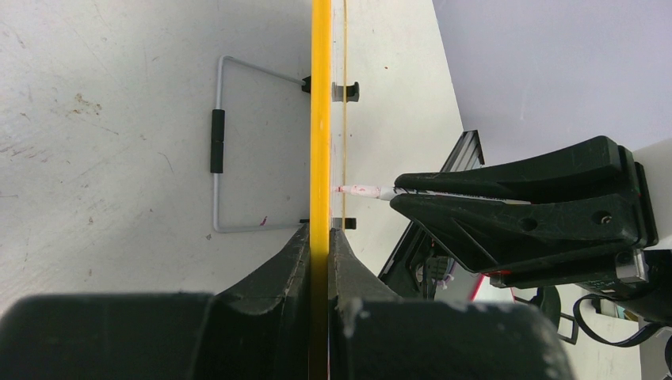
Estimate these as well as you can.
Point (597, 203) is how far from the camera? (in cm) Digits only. 17.0
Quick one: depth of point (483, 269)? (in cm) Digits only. 23.1
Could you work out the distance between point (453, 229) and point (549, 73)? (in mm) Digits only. 559
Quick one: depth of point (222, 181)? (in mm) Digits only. 296
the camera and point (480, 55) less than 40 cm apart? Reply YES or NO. NO.
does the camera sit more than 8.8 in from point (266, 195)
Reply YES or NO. YES.
